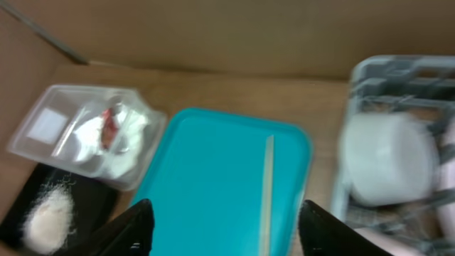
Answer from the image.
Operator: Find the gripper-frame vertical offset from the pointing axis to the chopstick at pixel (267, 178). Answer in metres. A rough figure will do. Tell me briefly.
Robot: It's 0.18 metres down.
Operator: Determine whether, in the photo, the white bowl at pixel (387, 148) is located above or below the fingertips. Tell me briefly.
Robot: In the photo, the white bowl at pixel (387, 148) is above the fingertips.
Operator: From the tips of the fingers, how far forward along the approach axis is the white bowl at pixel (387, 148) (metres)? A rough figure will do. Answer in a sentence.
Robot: The remaining forward travel before the fingers are even with the white bowl at pixel (387, 148) is 0.14 metres.
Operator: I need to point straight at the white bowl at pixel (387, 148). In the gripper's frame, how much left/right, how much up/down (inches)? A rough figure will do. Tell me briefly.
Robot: It's 7 inches to the right and 2 inches down.
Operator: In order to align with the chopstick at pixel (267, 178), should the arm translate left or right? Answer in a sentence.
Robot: From the hand's current position, the chopstick at pixel (267, 178) is to the right.
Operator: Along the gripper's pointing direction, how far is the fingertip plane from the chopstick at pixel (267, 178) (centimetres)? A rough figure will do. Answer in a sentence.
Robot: The axial distance from the jaws to the chopstick at pixel (267, 178) is 26 centimetres.
